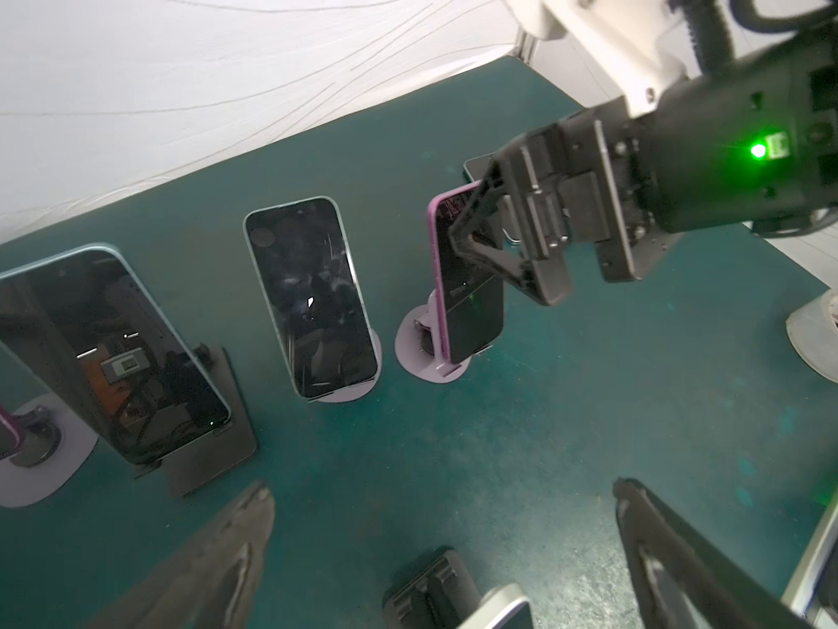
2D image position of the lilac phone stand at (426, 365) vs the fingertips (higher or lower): higher
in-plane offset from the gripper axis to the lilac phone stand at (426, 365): left 13 millimeters, then down 132 millimeters
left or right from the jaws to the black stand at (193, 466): left
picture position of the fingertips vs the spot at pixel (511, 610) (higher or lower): higher
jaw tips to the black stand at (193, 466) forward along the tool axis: 150 millimeters
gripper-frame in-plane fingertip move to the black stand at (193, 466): left 209 millimeters, then down 163 millimeters
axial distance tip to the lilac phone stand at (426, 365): 239 millimeters
